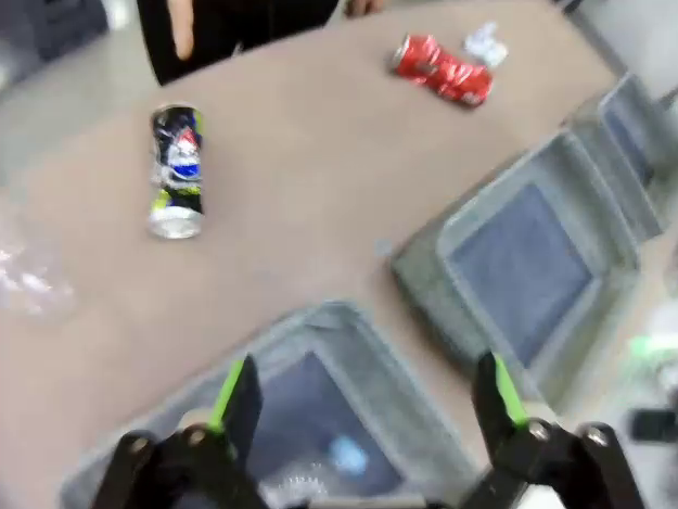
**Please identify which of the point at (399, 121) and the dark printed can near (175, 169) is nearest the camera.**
the dark printed can near (175, 169)

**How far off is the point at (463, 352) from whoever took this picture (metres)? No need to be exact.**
0.33m

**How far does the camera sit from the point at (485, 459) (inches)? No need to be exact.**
14in

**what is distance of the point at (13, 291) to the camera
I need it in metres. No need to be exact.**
0.28m

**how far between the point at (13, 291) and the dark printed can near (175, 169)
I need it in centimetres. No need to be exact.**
20cm

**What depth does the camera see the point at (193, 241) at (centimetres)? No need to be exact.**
34cm

